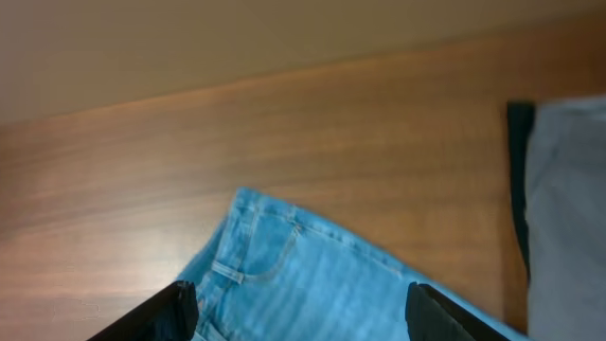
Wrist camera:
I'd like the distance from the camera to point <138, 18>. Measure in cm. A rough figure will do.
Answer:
Approximately 51 cm
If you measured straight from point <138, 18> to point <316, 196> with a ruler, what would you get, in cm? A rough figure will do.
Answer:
Approximately 38 cm
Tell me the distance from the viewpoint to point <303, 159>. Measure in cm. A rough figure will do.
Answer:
Approximately 52 cm
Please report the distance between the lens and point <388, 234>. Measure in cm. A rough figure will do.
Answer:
Approximately 44 cm
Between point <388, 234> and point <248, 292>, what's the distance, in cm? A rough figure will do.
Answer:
Approximately 20 cm
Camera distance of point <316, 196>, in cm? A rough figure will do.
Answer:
Approximately 49 cm
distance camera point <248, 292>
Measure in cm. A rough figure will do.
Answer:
Approximately 45 cm
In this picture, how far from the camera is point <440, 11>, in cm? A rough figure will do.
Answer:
Approximately 51 cm
